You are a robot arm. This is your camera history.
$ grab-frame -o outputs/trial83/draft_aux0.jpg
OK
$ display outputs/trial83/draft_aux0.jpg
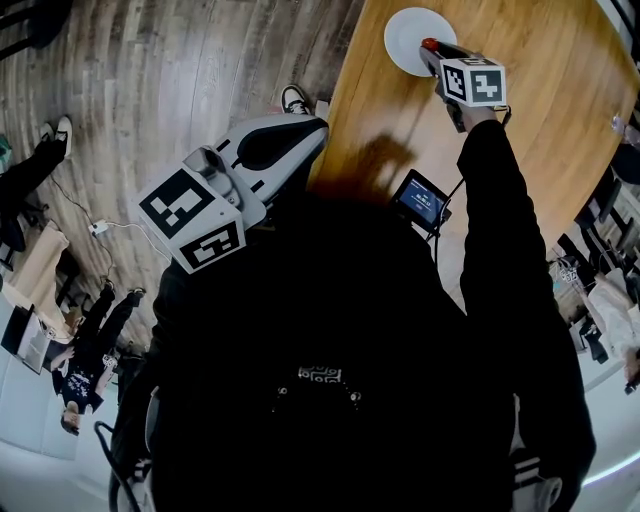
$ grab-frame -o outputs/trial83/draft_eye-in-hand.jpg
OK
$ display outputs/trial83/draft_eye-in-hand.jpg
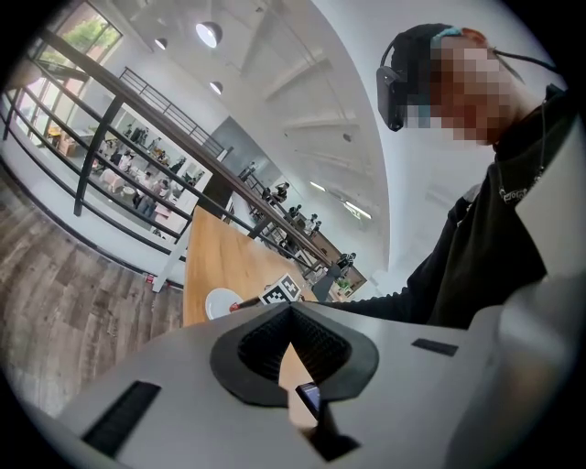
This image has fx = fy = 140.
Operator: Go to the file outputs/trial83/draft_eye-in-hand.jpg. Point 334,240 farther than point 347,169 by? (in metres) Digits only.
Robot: 1.18
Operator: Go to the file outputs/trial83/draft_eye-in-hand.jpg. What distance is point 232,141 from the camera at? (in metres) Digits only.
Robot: 3.84
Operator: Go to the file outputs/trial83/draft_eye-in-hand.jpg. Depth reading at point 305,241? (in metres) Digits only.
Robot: 1.12
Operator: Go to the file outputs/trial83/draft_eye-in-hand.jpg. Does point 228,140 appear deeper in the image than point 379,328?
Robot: yes
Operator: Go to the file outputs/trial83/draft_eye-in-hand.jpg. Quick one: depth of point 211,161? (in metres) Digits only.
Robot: 0.57
